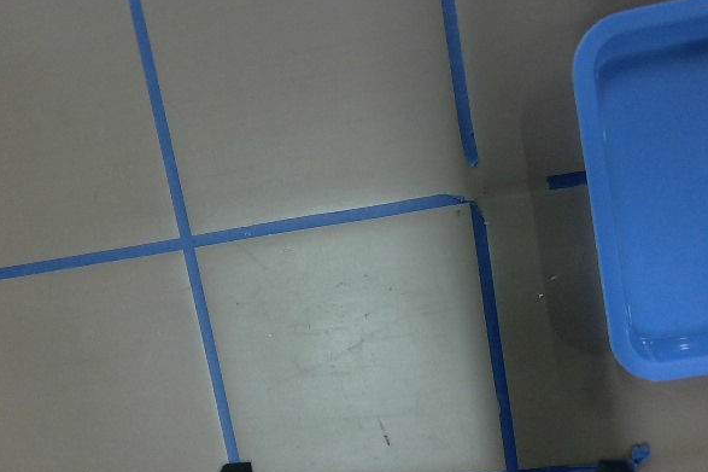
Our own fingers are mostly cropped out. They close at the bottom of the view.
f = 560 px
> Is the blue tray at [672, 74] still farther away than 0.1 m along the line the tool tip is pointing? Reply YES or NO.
YES
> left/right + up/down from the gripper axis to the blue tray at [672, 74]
197 mm right; 169 mm up
